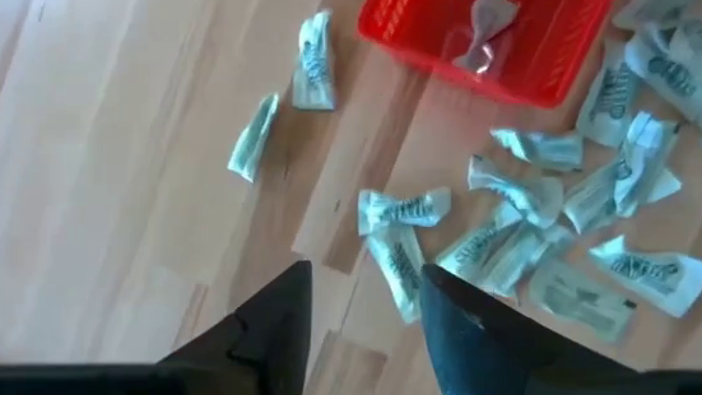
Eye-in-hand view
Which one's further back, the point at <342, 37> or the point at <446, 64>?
the point at <342, 37>
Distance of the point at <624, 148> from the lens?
about 9.9 in
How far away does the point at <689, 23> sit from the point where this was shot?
about 10.0 in
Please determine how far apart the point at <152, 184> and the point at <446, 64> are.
about 8.5 in
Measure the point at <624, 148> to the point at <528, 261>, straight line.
about 3.5 in
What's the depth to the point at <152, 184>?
about 11.6 in
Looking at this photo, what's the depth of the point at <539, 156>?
about 10.3 in
